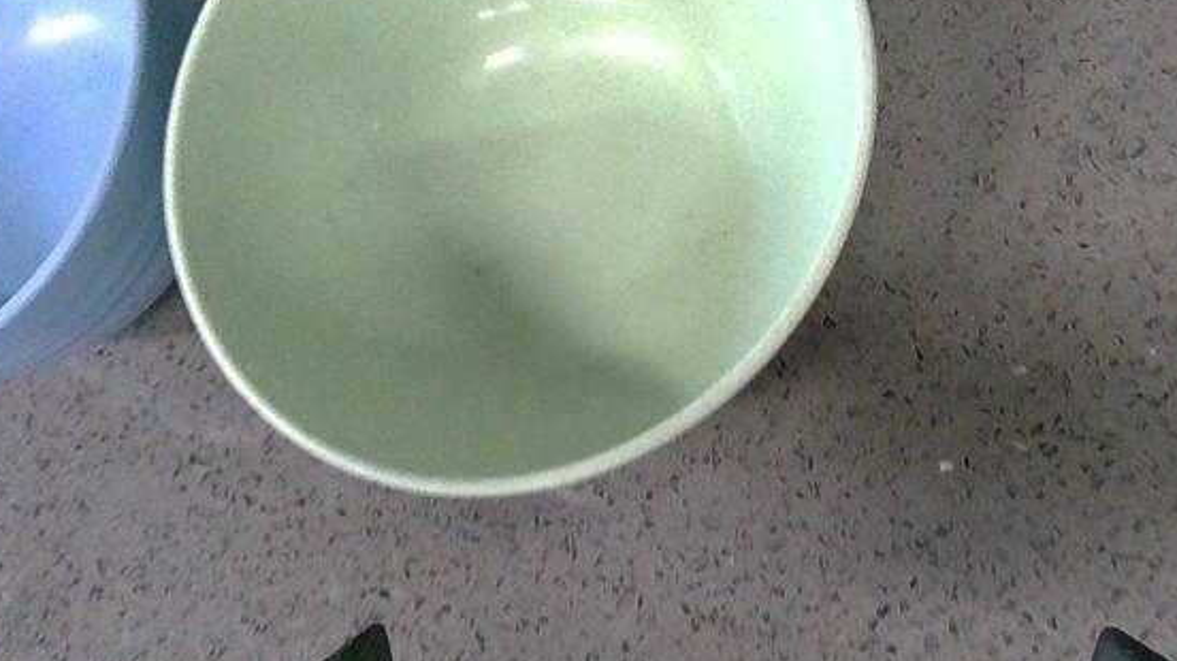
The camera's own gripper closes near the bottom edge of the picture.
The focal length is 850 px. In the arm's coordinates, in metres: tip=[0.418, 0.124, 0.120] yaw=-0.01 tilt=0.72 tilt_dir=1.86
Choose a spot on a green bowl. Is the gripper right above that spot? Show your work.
Green bowl: at (510, 197)
Where the gripper would land: (785, 624)
Error right in the image ≈ -0.066 m
Error up in the image ≈ 0.102 m
Image right, in the arm's axes = (cos(yaw), sin(yaw)) = (cos(-0.01), sin(-0.01)) = (1.000, -0.010)
Image up, in the arm's axes = (-sin(yaw), cos(yaw)) = (0.010, 1.000)
Move = error right × image right + error up × image up = -0.066 × (1.000, -0.010) + 0.102 × (0.010, 1.000) = (-0.065, 0.103) m
Goal = tip + move = (0.418, 0.124) + (-0.065, 0.103) = (0.353, 0.227) m
Distance to move = √((-0.065)² + 0.103²) = 0.122 m
Lined up (within 0.02 m)? 0.122 ≥ 0.02, so no
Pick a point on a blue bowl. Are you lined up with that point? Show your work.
Blue bowl: at (79, 20)
Where the gripper would land: (785, 624)
Error right in the image ≈ -0.201 m
Error up in the image ≈ 0.168 m
Image right, in the arm's axes = (cos(yaw), sin(yaw)) = (cos(-0.01), sin(-0.01)) = (1.000, -0.010)
Image up, in the arm's axes = (-sin(yaw), cos(yaw)) = (0.010, 1.000)
Move = error right × image right + error up × image up = -0.201 × (1.000, -0.010) + 0.168 × (0.010, 1.000) = (-0.199, 0.170) m
Goal = tip + move = (0.418, 0.124) + (-0.199, 0.170) = (0.219, 0.294) m
Distance to move = √((-0.199)² + 0.170²) = 0.262 m
Lined up (within 0.02 m)? 0.262 ≥ 0.02, so no
